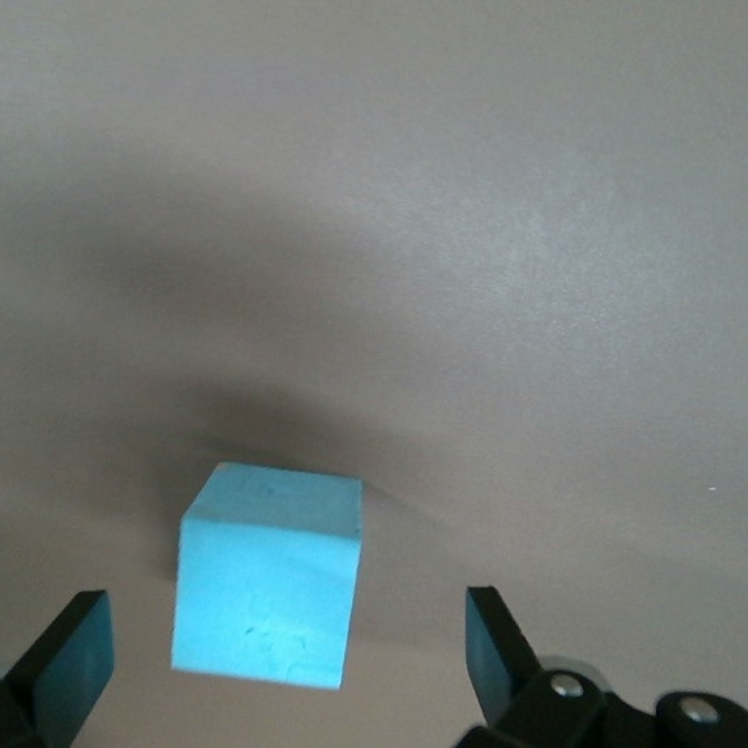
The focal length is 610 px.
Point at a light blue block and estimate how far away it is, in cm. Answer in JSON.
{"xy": [268, 536], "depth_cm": 20.2}
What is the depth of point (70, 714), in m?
0.124
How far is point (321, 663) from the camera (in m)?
0.210
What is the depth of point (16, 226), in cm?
23.9
